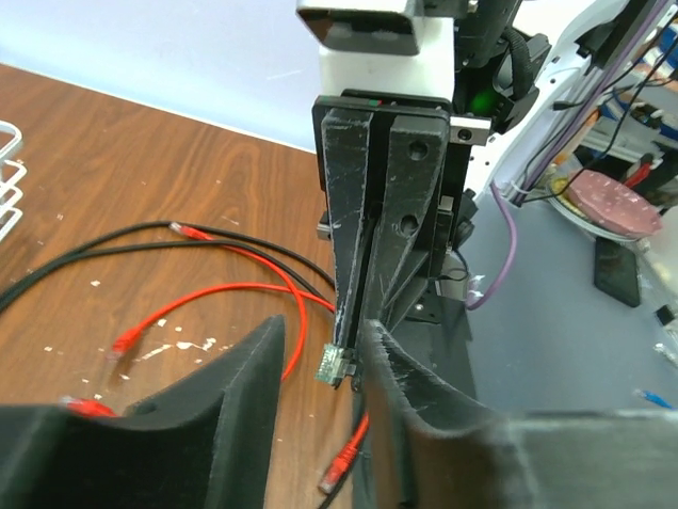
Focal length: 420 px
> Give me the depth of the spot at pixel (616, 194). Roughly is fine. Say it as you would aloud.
Eighty-three centimetres
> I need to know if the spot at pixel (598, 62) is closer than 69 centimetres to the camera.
Yep
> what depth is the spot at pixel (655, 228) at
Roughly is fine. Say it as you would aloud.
Seventy-eight centimetres
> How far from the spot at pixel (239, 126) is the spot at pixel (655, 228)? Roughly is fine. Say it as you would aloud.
Eighty-one centimetres
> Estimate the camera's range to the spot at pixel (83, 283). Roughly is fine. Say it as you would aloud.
Forty-three centimetres
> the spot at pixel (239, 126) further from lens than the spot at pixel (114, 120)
Yep
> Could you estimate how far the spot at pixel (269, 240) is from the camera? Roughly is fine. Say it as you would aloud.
Fifty-six centimetres
